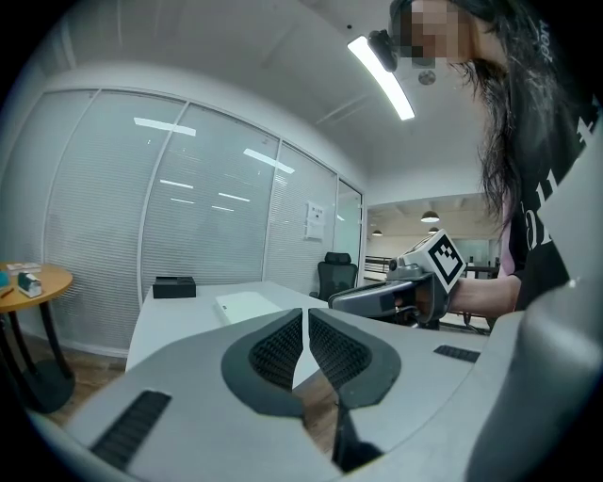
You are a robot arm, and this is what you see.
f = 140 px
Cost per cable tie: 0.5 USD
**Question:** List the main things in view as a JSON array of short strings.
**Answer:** ["gripper jaws", "white table", "black box", "round wooden table", "office chair", "glass partition with blinds", "ceiling lights", "person with long dark hair", "handheld device with a black and white marker"]

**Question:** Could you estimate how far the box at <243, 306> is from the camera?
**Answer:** 0.58 metres

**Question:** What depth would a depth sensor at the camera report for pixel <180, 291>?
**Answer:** 0.63 metres

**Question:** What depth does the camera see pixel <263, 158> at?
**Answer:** 1.34 metres

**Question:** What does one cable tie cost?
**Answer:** 0.5 USD

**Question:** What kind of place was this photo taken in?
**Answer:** It looks like an office room with glass partition walls.

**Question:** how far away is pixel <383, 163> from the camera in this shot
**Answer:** 2.45 metres

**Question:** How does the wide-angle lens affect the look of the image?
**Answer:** The view is strongly curved like a fisheye, with dark corners around the edges.

